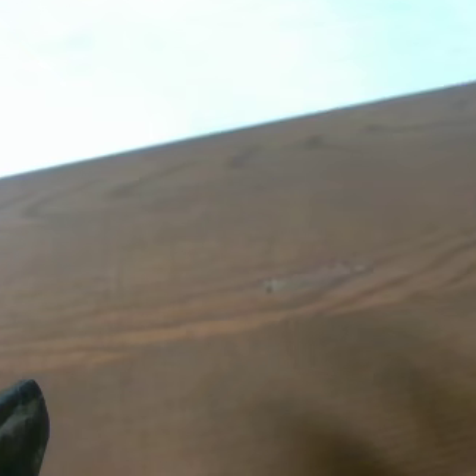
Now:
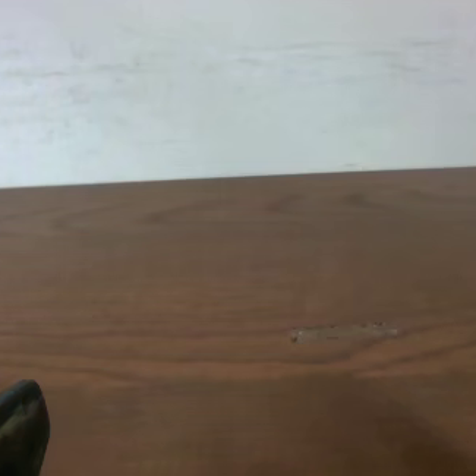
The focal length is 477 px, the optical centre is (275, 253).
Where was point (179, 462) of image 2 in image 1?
[178, 415]
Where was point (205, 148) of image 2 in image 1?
[159, 113]
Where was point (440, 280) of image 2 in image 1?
[398, 211]
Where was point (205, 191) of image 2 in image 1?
[167, 156]
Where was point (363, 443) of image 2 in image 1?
[339, 372]
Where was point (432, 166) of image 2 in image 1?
[385, 96]
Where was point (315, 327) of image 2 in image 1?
[286, 275]
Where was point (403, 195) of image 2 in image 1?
[359, 131]
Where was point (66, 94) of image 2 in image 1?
[8, 80]
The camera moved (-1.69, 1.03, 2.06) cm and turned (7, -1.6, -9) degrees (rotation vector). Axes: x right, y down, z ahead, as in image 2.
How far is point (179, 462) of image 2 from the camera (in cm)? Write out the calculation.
Same point in image 1: (178, 415)
Lens distortion: small
Corrected for the turn = (178, 415) rotated by (-7, 1.6, 9) degrees = (158, 464)
Shift in x = 158 - 179 = -21 px
Pixels from centre = 158 - 275 = -117 px
Depth = (focal length * move right - pixels from centre * move ahead) / shift = (477 * (-1.69) - (-117) * 2.06) / (-21) = (-806.13 - (-241.02)) / (-21) = -565.11 / (-21) = 26.9 cm
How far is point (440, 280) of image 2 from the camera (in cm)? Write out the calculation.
Same point in image 1: (398, 211)
Lens distortion: small
Corrected for the turn = (398, 211) rotated by (-7, 1.6, 9) degrees = (413, 290)
Shift in x = 413 - 440 = -27 px
Pixels from centre = 413 - 275 = 138 px
Depth = (focal length * move right - pixels from centre * move ahead) / shift = (477 * (-1.69) - 138 * 2.06) / (-27) = (-806.13 - 284.28) / (-27) = -1090.41 / (-27) = 40.4 cm
